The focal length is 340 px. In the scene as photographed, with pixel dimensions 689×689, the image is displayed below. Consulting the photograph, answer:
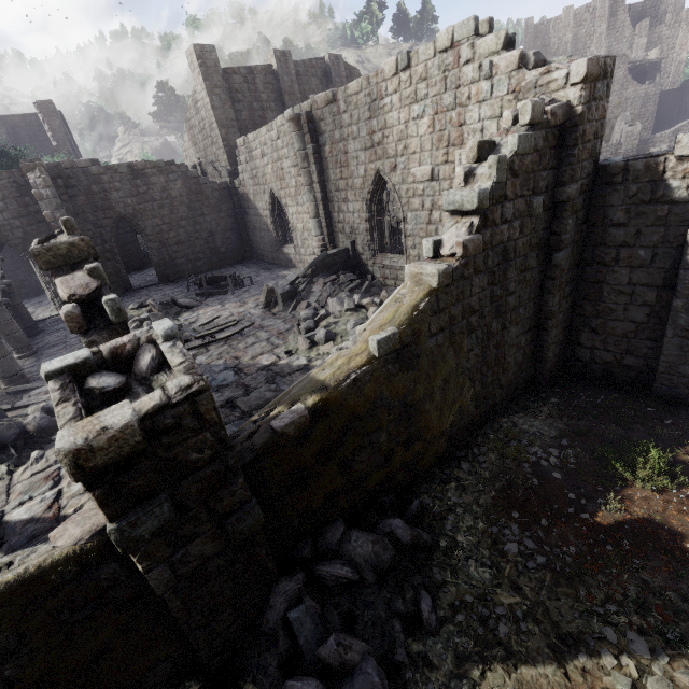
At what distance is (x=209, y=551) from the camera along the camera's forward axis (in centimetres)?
428

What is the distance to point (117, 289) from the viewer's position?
1981cm

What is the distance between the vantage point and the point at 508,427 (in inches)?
340

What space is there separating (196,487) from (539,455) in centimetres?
720

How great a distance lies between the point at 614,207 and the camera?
809cm

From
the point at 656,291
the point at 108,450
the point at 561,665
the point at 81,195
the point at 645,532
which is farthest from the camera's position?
the point at 81,195

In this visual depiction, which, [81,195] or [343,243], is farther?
[81,195]

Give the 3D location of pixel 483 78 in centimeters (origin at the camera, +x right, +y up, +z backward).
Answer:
(333, 636, -822)

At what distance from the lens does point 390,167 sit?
37.6 ft

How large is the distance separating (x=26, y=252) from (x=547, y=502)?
2361cm

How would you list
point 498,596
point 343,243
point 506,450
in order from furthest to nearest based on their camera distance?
point 343,243, point 506,450, point 498,596

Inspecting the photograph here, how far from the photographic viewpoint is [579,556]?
574 cm

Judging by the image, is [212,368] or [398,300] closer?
[398,300]

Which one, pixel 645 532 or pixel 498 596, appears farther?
pixel 645 532

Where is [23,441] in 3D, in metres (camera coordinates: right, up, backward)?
(-6.85, -2.08, -7.35)

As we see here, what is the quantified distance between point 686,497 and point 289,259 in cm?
1819

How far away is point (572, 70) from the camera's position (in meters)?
6.73

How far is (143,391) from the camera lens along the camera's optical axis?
3883 millimetres

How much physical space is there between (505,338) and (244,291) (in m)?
12.2

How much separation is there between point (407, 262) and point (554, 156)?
5653mm

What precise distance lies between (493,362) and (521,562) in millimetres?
4142

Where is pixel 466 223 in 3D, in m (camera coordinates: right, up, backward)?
(2.31, 2.29, -6.50)

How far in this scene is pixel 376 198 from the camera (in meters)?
12.9
